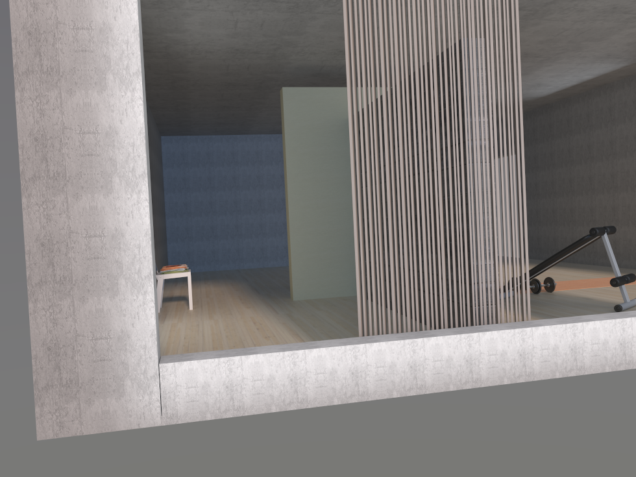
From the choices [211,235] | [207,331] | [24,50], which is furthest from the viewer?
[211,235]

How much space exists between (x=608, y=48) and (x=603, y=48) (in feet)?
0.16

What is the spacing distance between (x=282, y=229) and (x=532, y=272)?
7.05 meters

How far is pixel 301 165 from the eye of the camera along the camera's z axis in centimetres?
681

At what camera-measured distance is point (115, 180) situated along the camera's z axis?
2.82 metres

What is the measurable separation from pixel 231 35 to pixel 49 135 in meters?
3.21

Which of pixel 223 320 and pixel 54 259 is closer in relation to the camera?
pixel 54 259

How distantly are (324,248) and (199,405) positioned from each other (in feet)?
13.4

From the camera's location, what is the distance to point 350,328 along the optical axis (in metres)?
4.94

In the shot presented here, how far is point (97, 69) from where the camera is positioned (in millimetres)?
2790

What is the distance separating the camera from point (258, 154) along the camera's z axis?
470 inches

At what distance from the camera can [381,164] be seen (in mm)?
3319

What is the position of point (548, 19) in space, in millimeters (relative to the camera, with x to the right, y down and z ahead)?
(2236, -2119, 5541)

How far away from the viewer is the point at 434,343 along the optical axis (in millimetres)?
3186

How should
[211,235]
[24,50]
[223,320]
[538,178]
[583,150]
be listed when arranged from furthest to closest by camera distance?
[211,235]
[538,178]
[583,150]
[223,320]
[24,50]

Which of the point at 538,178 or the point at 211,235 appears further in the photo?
the point at 211,235

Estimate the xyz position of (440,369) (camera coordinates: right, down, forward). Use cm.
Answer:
(68, 73, 320)

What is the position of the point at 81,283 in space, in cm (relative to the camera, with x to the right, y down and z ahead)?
(-114, 22, 280)

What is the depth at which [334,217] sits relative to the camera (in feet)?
22.6

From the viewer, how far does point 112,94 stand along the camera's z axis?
2807 millimetres

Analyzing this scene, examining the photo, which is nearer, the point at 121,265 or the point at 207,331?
the point at 121,265

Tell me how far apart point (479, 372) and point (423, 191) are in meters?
1.08

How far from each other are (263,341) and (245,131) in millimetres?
7531
